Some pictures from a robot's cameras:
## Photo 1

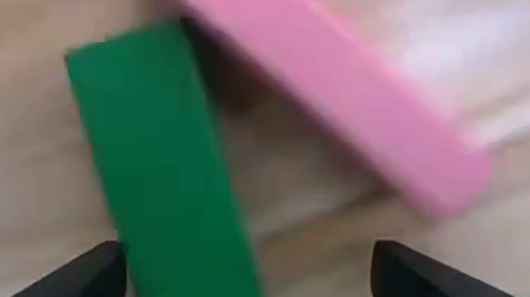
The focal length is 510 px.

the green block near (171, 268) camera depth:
9.9 cm
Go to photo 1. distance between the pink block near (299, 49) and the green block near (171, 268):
4.9 cm
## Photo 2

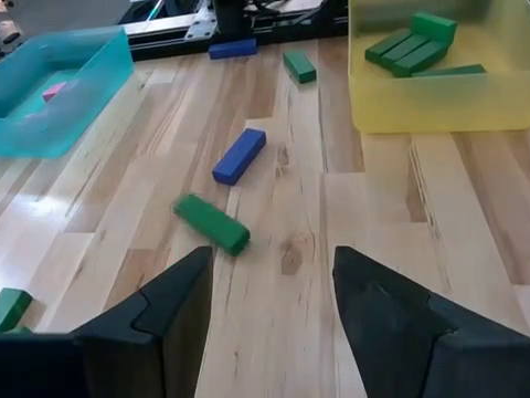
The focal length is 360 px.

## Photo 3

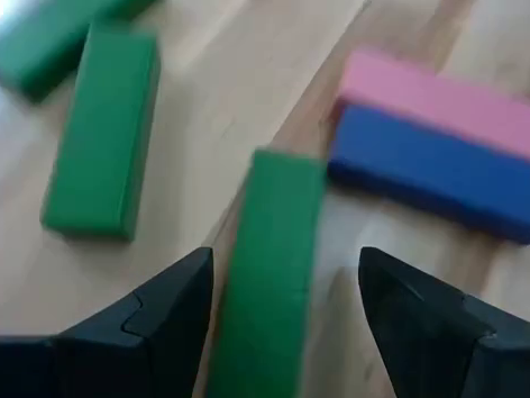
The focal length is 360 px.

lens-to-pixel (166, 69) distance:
14.1 cm
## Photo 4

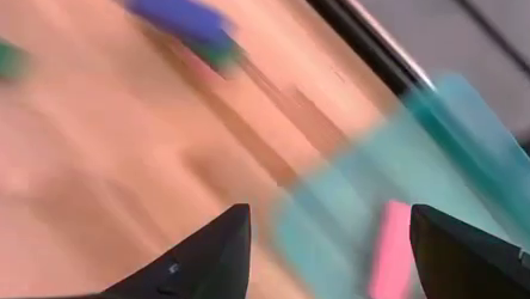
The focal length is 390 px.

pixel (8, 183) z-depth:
26.5 cm
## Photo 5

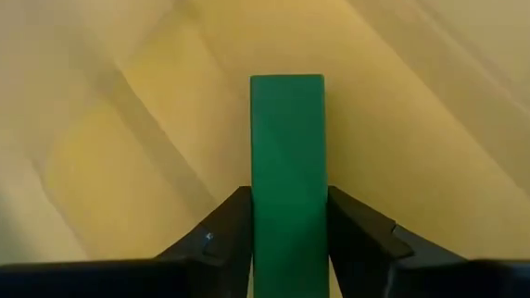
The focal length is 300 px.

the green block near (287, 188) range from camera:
9.5 cm
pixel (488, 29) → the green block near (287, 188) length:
8.5 cm
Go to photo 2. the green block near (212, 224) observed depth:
31.6 cm
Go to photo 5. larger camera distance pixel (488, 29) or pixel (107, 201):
pixel (107, 201)
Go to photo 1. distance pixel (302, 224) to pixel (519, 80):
5.7 cm
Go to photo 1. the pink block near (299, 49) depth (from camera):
9.1 cm
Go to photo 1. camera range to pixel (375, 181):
11.8 cm
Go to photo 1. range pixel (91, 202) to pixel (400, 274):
6.8 cm
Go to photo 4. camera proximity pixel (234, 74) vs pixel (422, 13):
pixel (234, 74)
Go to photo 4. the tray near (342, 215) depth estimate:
30.1 cm
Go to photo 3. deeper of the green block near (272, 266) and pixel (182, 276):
the green block near (272, 266)
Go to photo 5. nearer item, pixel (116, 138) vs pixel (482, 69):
pixel (482, 69)
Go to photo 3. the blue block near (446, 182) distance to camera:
11.8 cm
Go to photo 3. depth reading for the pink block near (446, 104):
12.9 cm
